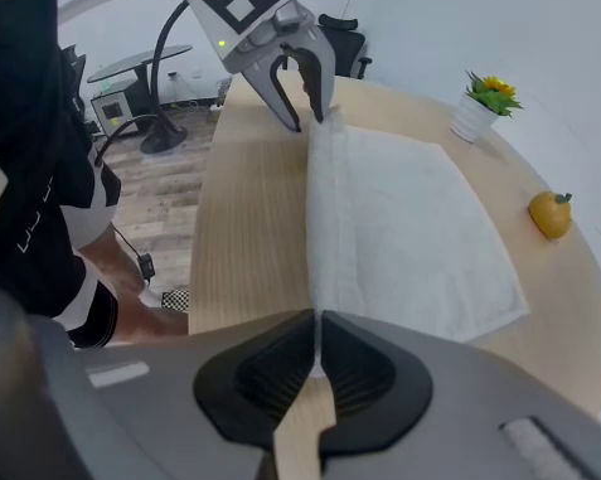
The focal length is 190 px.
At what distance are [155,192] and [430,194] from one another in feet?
4.71

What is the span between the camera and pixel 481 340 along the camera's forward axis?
0.376 feet

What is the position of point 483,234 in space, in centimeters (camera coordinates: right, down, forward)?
(21.1, 0.0, 16.3)

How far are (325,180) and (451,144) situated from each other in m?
0.34

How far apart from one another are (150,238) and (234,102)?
98.3cm

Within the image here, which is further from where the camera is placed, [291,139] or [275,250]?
[291,139]

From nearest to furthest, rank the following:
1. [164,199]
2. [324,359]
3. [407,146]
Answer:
[324,359] < [407,146] < [164,199]

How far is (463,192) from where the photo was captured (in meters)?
0.20

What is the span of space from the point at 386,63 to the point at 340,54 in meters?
0.41

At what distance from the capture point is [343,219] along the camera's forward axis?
0.15 m

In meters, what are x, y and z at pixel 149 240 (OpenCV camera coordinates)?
(-0.824, 0.017, 0.911)

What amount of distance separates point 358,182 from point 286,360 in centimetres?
16.8

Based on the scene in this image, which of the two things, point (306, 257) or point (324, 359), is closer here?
point (324, 359)

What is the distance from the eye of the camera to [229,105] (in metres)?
0.26

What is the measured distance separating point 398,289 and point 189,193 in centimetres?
127.2

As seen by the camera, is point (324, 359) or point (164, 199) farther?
point (164, 199)

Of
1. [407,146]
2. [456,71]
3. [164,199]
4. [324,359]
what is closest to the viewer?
[324,359]

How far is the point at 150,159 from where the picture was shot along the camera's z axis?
123.0 centimetres

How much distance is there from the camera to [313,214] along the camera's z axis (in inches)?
6.04

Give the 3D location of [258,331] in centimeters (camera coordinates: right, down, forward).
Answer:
(-1.9, 4.2, 8.4)

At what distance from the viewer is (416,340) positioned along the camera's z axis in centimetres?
6.7

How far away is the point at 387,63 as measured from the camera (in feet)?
3.14

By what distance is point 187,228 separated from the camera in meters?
0.97
